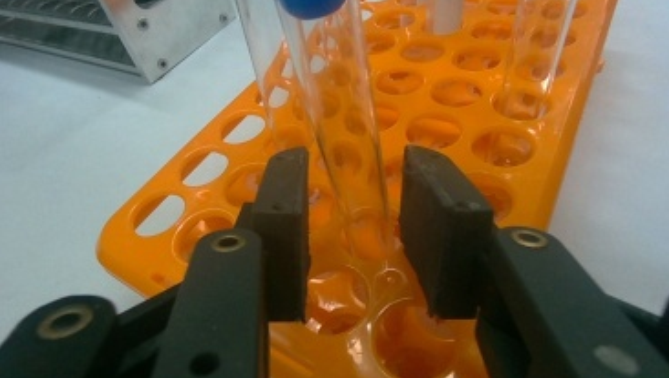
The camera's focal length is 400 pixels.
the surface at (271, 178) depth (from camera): 9 centimeters
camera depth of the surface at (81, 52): 31 centimeters
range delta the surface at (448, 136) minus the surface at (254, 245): 7 centimeters
